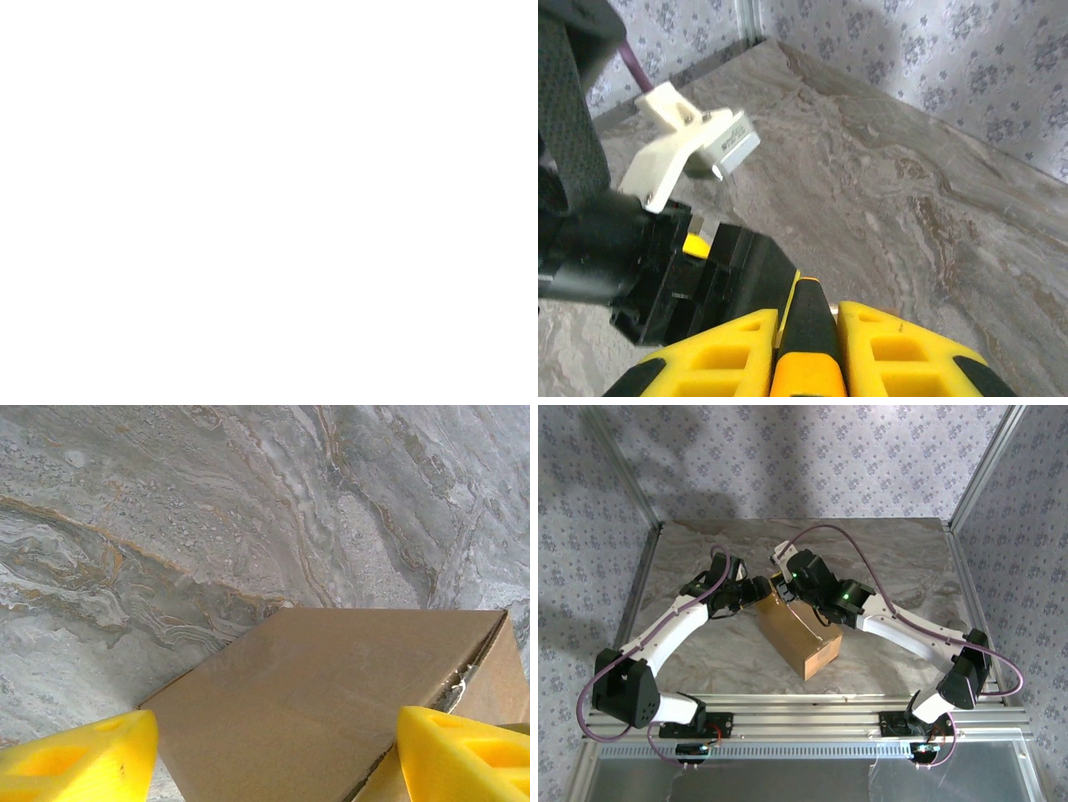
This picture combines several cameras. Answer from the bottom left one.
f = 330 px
fingertips to the express box at (x=315, y=686) (cm): 4.2
